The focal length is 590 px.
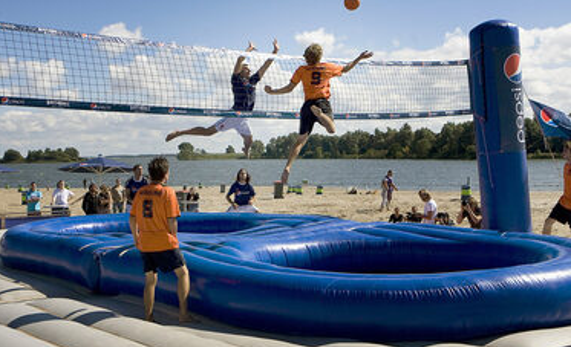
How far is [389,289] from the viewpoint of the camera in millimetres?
3919

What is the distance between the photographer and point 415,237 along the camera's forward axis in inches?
256

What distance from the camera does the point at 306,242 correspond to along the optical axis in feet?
21.0

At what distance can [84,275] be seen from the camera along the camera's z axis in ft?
18.1

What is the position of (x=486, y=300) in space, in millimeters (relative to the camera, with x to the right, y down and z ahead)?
(1293, 817, 3914)

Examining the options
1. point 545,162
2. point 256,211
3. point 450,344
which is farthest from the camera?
point 545,162

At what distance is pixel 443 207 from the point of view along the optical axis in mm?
22208

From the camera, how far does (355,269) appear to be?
6.69m

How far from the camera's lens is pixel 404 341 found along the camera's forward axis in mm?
3965

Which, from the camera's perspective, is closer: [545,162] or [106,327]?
[106,327]

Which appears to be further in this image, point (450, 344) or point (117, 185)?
point (117, 185)

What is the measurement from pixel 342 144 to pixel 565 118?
232 inches

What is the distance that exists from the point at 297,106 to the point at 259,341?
17.7ft

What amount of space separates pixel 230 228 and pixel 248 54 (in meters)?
2.56

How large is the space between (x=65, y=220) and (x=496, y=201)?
5735 millimetres

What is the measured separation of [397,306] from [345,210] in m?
17.7

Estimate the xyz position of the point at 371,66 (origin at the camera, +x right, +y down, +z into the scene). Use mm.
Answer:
(1415, -1781, 9719)

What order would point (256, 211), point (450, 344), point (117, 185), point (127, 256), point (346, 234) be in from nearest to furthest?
1. point (450, 344)
2. point (127, 256)
3. point (346, 234)
4. point (256, 211)
5. point (117, 185)

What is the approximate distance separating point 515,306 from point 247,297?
1.80m

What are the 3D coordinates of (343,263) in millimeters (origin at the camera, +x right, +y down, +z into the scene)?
(634, 988, 6562)

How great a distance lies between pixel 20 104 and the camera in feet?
23.1

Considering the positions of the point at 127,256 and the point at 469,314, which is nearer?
the point at 469,314

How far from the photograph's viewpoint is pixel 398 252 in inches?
258
